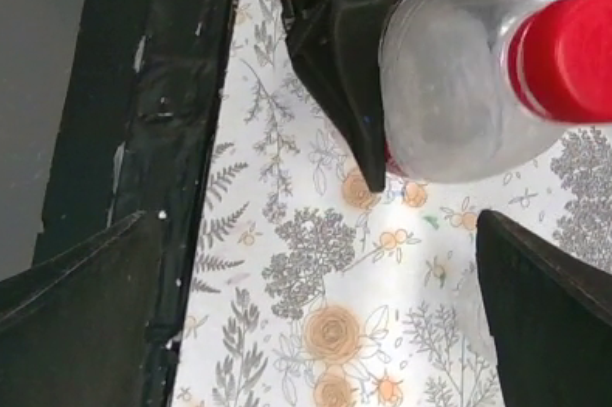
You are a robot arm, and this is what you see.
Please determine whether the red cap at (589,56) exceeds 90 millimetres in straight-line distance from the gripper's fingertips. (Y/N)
N.
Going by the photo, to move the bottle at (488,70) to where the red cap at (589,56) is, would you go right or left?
right
